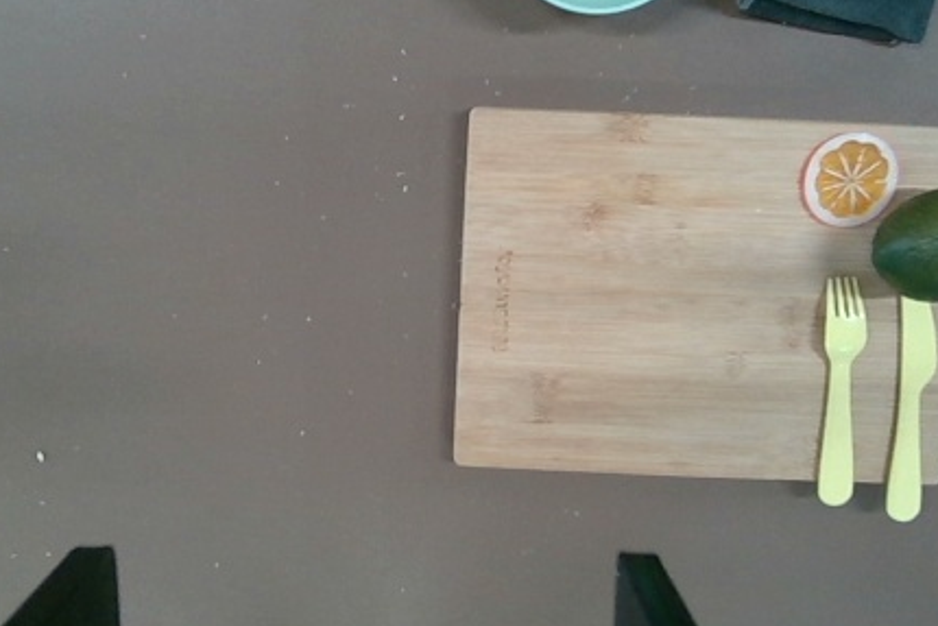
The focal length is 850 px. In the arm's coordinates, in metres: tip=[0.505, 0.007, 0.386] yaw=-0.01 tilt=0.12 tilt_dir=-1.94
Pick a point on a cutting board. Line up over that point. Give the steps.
Cutting board: pixel (646, 267)
Where the gripper would land: (432, 222)
Error right in the picture ≈ 0.134 m
Error up in the picture ≈ -0.027 m
Picture right, in the arm's axes = (cos(yaw), sin(yaw)) = (cos(-0.01), sin(-0.01)) = (1.000, -0.010)
Picture up, in the arm's axes = (-sin(yaw), cos(yaw)) = (0.010, 1.000)
Move = error right * picture right + error up * picture up = 0.134 * (1.000, -0.010) + (-0.027) * (0.010, 1.000) = (0.134, -0.028) m
Target = tip + move = (0.505, 0.007) + (0.134, -0.028) = (0.639, -0.021) m
Distance to move = sqrt(0.134^2 + (-0.028)^2) = 0.137 m
Lined up before moving (within 0.02 m)? 0.137 >= 0.02, so no
